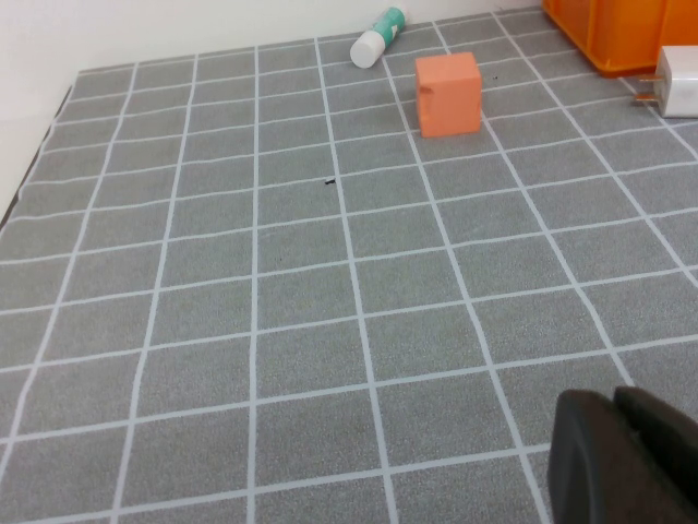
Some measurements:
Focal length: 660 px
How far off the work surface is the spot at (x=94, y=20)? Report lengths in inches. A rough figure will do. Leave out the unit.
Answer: 2
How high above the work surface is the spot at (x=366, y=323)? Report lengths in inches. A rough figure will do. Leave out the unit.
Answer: 0
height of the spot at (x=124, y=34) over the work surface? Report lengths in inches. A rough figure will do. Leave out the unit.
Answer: 1
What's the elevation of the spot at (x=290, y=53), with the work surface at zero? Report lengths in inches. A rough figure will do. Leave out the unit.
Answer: 0
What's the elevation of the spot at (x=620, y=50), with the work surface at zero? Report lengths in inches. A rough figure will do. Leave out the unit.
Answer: 1
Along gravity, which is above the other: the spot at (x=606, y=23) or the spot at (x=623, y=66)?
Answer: spot at (x=606, y=23)
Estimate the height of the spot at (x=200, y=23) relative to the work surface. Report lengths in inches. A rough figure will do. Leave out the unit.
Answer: 1
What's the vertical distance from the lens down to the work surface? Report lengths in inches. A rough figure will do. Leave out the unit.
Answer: 9
